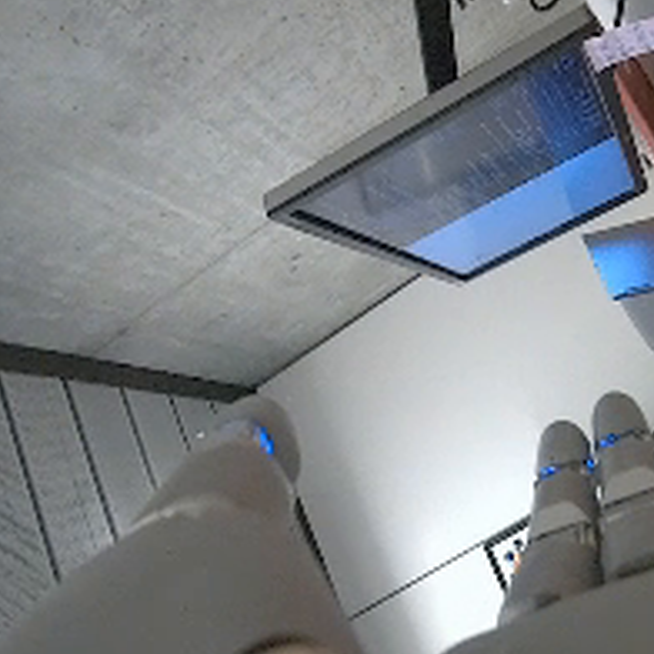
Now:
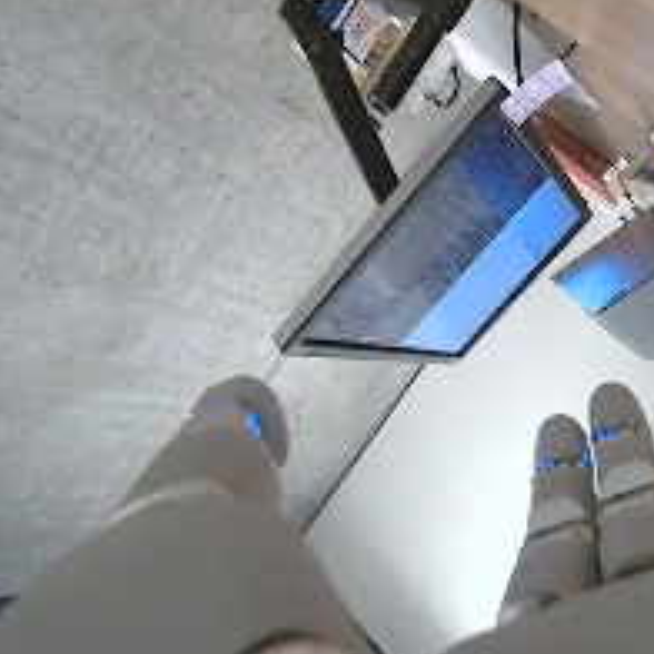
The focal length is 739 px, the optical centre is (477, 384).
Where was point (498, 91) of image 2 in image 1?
[590, 24]
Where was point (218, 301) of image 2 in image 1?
[244, 122]
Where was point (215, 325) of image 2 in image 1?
[234, 145]
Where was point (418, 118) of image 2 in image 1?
[508, 12]
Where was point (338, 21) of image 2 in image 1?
out of view
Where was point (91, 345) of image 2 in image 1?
[99, 118]
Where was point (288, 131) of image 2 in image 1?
out of view
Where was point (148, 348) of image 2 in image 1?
[158, 143]
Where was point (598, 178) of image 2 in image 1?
out of view
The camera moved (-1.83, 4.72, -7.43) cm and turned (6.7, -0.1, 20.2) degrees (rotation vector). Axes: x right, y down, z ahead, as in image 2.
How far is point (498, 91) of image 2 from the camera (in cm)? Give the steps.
Same point in image 1: (590, 24)
Lens distortion: small, but non-square pixels can throw off triangulation
Estimated depth ≈ 78.6 cm
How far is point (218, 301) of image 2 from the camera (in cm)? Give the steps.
Same point in image 1: (244, 122)
Lens distortion: small, but non-square pixels can throw off triangulation
Estimated depth ≈ 175.2 cm
